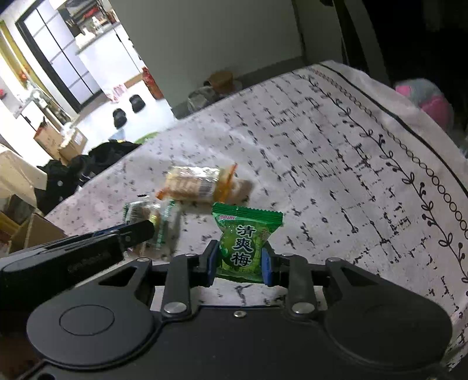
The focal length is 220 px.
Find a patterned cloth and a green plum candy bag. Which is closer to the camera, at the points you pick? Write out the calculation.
Patterned cloth: at (351, 175), depth ≈ 21.0 cm
Green plum candy bag: at (244, 237), depth ≈ 13.4 cm
Compare the depths: 13.4 < 21.0
Closer: green plum candy bag
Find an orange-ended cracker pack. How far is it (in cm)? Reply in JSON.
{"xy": [198, 184], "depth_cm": 23.9}
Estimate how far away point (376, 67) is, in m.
0.223
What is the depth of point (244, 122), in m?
0.298
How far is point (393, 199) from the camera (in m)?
0.176
